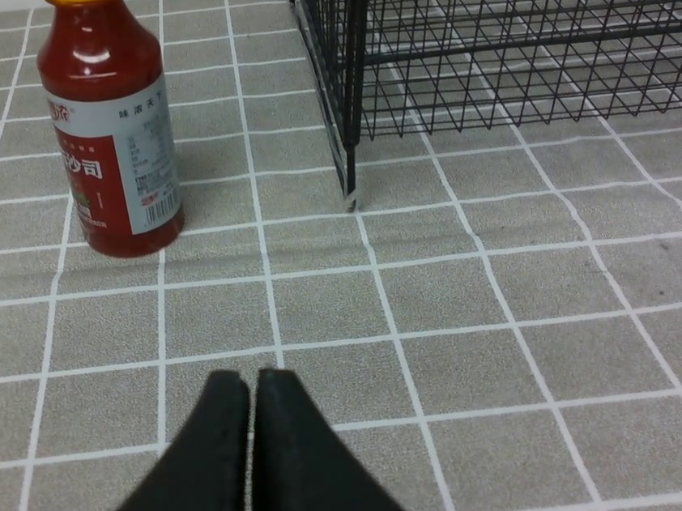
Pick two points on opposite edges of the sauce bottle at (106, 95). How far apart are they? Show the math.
Actual size ≈ 4.6 cm
Edges: (48, 104), (165, 87)
Size in the image = √((165 - 48)² + (104 - 87)²) = 118 px
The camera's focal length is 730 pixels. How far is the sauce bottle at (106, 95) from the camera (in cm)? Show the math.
Distance from the camera = focal length · actual size / size in the image = 730 · 4.6 / 118 = 28.5 cm
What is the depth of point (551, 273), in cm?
31.9
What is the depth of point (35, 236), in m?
0.353
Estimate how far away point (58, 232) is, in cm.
35.6
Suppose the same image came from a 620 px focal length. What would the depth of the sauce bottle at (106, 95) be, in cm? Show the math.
Distance from the camera = focal length · actual size / size in the image = 620 · 4.6 / 118 = 24.2 cm
